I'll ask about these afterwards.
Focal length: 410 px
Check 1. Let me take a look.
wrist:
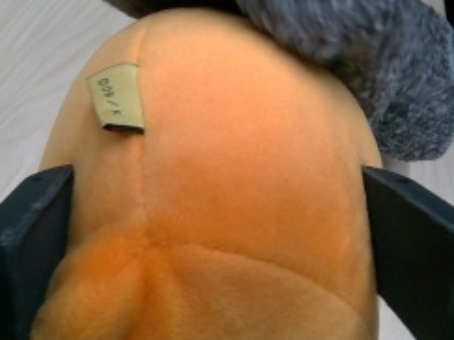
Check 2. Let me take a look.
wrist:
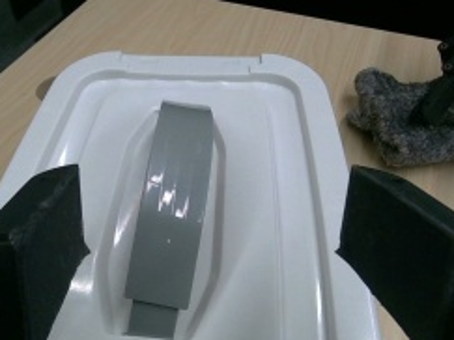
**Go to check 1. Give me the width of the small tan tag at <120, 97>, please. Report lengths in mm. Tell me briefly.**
10 mm wide.

